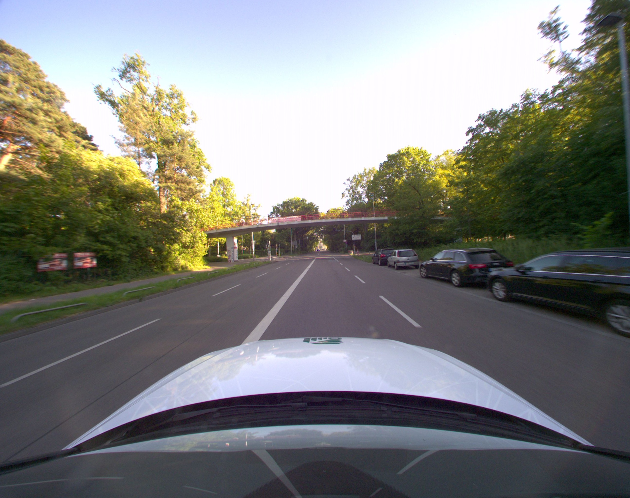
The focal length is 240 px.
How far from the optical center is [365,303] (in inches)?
256

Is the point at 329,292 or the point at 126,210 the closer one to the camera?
the point at 329,292

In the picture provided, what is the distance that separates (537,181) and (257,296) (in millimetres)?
14688

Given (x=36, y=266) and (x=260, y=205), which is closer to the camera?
(x=36, y=266)

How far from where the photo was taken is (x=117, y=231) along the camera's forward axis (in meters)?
14.9

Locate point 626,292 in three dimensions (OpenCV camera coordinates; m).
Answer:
(5.20, 0.76, 3.99)

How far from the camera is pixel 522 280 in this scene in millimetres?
5955

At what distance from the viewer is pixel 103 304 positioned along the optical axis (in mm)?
7984

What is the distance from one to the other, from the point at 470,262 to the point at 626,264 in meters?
4.58

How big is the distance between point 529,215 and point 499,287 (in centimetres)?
879

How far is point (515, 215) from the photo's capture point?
1304cm

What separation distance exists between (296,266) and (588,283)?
63.0 feet

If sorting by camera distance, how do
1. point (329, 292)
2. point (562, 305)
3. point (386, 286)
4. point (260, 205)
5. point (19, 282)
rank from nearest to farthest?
1. point (562, 305)
2. point (329, 292)
3. point (386, 286)
4. point (19, 282)
5. point (260, 205)

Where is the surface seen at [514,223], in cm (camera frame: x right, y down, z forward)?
(1148, -140, 1389)

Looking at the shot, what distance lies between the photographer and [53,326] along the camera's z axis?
6.21 meters

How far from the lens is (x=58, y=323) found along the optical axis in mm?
6402

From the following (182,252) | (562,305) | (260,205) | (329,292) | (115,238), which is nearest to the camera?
(562,305)

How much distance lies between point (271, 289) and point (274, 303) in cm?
261

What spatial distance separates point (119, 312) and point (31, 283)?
23.4 ft

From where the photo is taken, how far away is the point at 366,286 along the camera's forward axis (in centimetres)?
961

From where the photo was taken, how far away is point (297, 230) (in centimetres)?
7996

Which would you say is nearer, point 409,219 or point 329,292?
point 329,292

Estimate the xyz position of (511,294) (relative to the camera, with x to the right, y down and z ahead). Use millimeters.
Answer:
(5268, 1263, 6448)
